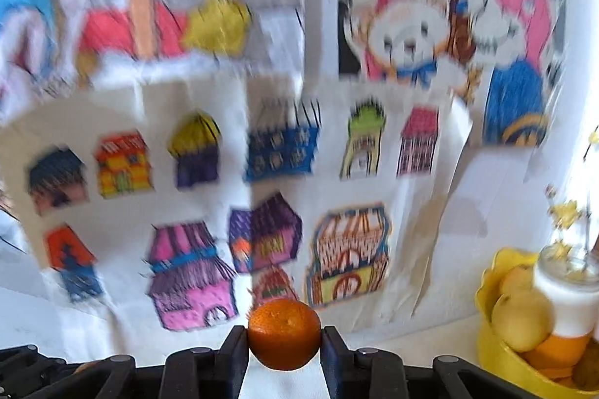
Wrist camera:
**does moving the yellow bowl at (499,360) to the small orange at (284,329) mean bringing it closer to the camera or farther from the camera?
a: closer
b: farther**
a

**What horizontal direction, left or right, takes the yellow bowl at (499,360) to the small orange at (284,329) in this picture?
a: left
b: right**
a

**Hey, can you tell me if the small orange at (284,329) is narrower than 5 cm?
a: Yes
b: No**
a

